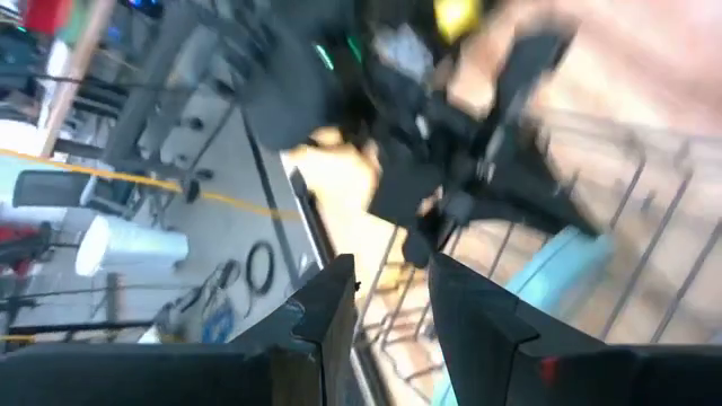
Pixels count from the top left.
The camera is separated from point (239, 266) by 2.4m.
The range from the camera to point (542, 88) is 0.5m.
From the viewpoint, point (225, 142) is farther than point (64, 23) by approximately 1.1m.
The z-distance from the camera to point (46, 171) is 2.8m.
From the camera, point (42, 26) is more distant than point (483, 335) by 2.0m.
